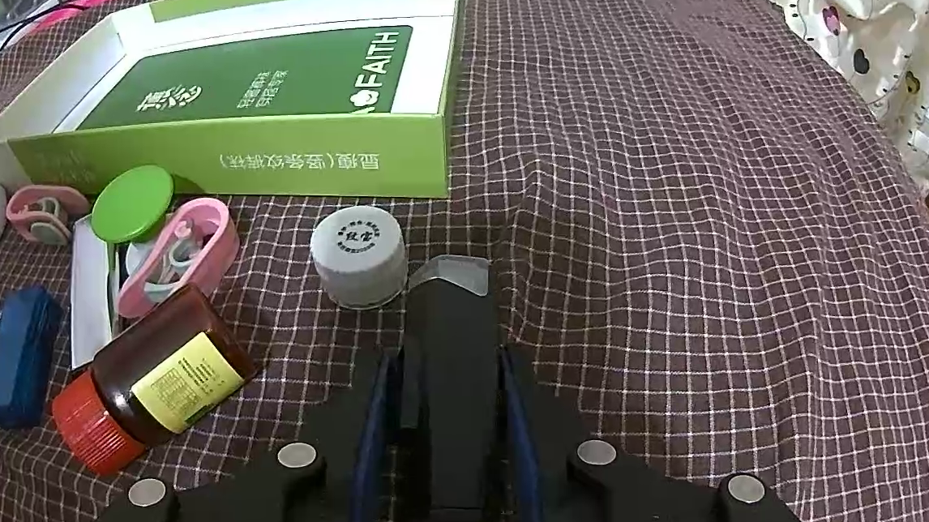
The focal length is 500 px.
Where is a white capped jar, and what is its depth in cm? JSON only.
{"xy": [360, 258], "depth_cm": 13.4}
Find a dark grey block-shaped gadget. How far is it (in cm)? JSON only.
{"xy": [449, 306], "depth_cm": 11.6}
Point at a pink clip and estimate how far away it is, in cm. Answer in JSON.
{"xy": [184, 250], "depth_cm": 15.0}
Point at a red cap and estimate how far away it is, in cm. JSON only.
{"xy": [96, 423], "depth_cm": 9.5}
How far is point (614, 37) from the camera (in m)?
0.251
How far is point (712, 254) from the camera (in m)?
0.147
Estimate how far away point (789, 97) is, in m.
0.211
